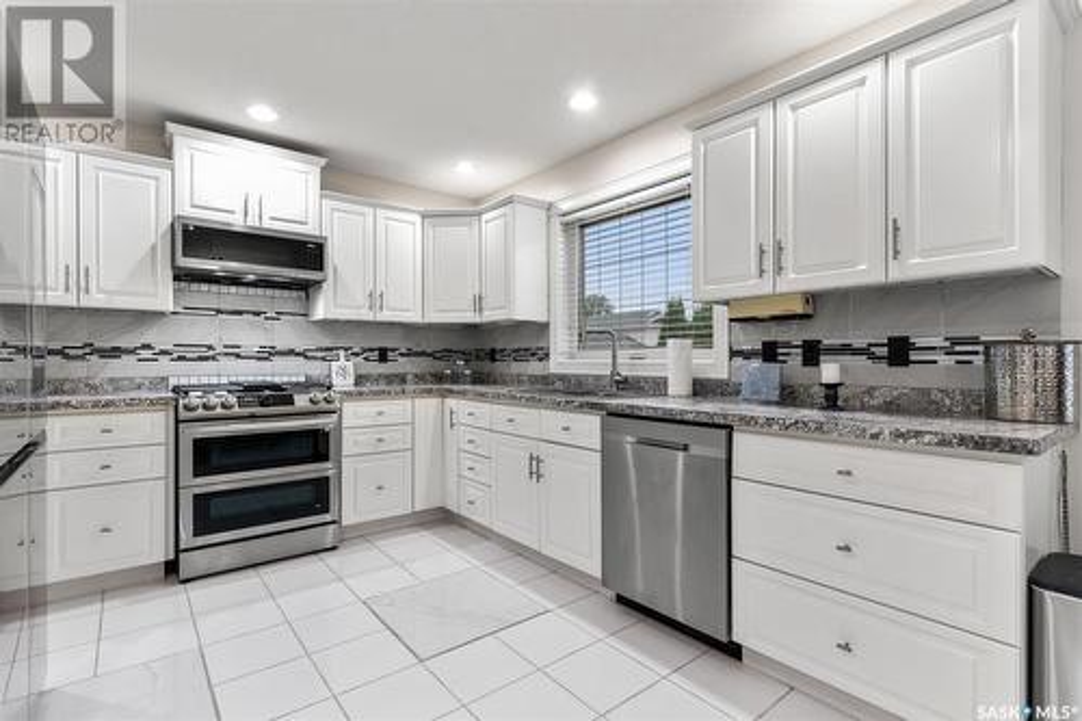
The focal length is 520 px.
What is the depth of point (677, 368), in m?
2.79
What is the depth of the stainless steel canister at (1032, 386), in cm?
166.6
